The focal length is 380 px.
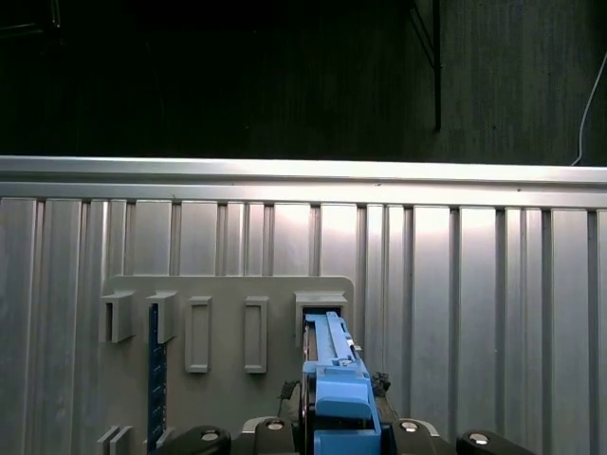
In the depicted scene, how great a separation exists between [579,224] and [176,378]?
0.361m

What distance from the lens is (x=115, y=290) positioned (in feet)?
0.994

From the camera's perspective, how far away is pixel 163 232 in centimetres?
31.5

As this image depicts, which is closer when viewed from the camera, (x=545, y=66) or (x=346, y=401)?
(x=346, y=401)

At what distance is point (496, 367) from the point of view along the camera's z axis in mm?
313

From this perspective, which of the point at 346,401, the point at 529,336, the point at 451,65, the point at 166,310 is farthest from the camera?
the point at 451,65

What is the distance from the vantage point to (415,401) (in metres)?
0.312

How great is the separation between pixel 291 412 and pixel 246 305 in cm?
18.0

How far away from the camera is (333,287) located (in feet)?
1.005

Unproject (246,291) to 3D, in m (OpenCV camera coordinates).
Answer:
(-0.046, 0.048, 0.303)

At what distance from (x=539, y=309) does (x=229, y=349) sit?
26.0cm

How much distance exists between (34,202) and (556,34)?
135.0 cm

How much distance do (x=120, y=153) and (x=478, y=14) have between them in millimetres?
1115

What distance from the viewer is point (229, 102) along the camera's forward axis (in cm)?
108.3

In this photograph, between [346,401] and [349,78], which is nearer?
[346,401]

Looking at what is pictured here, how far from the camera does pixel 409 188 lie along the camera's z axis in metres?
0.317

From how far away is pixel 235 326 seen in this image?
301 millimetres

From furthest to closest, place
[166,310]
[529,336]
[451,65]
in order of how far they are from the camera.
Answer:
[451,65] → [529,336] → [166,310]

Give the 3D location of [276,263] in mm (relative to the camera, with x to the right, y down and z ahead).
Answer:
(-23, 26, 314)

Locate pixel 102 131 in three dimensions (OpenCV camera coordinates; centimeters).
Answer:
(-58.6, -29.3, 108.8)

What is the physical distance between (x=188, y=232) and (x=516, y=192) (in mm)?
280

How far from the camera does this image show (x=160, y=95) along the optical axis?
109.0 cm

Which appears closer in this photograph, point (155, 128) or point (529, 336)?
point (529, 336)
